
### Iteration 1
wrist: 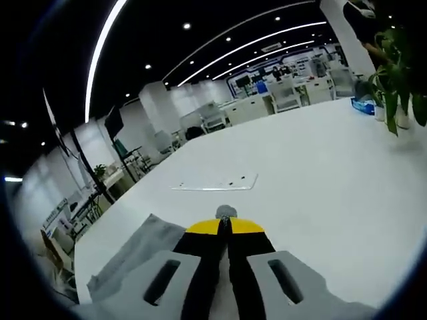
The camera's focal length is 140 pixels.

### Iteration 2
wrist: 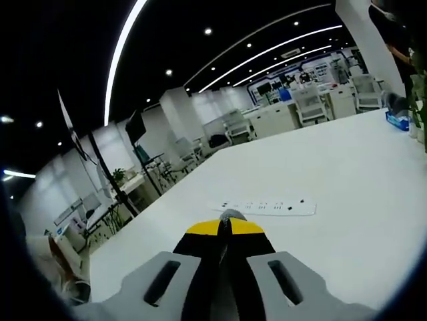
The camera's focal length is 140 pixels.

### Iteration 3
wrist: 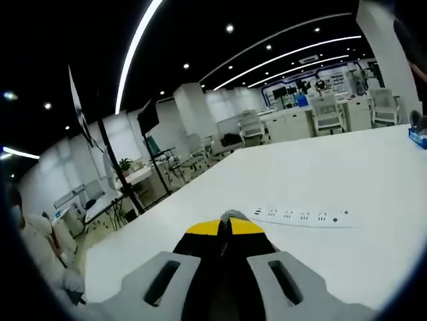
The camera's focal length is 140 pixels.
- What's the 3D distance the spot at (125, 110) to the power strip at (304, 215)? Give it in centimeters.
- 538 centimeters
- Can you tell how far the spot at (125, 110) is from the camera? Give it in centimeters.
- 396 centimeters
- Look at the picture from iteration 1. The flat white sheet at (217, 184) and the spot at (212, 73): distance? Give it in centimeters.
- 665 centimeters
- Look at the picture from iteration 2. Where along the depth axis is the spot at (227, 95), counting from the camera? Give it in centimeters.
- 575 centimeters
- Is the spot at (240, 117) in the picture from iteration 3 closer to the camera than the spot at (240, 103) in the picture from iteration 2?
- yes
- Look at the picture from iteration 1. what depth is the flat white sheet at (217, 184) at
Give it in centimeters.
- 37 centimeters
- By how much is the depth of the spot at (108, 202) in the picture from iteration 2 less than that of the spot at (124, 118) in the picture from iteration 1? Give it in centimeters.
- 349 centimeters
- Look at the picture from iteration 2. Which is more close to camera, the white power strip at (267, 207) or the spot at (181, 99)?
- the white power strip at (267, 207)
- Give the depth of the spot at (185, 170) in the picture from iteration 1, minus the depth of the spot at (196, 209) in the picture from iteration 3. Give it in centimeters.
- 10 centimeters
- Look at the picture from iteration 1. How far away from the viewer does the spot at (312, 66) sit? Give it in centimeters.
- 210 centimeters
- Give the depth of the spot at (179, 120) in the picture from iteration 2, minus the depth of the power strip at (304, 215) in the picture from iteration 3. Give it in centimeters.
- 385 centimeters
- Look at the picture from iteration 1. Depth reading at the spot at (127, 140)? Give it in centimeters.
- 405 centimeters
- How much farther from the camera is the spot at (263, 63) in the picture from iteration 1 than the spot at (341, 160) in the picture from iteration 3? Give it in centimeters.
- 481 centimeters
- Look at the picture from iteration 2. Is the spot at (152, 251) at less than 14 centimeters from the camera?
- no
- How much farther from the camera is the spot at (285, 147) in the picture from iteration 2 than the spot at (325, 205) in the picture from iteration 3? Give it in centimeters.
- 34 centimeters
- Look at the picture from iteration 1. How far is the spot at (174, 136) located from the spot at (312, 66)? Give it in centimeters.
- 383 centimeters
